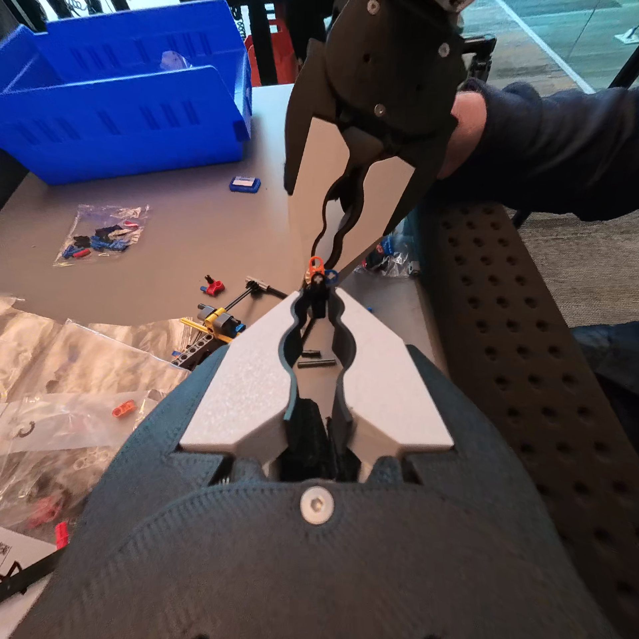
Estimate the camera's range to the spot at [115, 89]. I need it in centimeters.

27.3

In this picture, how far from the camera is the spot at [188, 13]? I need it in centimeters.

36.6

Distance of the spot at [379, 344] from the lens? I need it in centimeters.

9.4

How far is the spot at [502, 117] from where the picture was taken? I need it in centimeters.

23.1

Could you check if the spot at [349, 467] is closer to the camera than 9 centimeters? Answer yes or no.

no

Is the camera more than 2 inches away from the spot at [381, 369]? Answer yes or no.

yes

